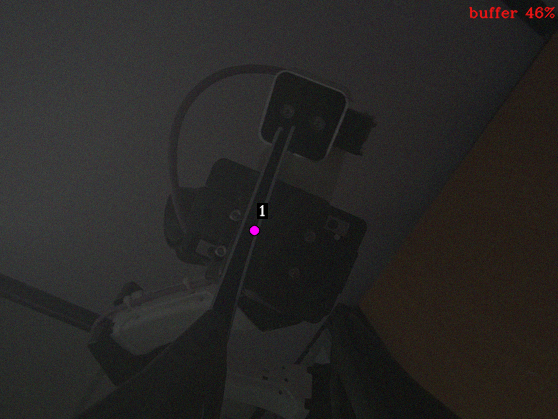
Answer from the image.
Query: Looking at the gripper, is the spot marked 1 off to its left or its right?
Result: Left
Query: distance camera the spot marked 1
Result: About 5.3 inches
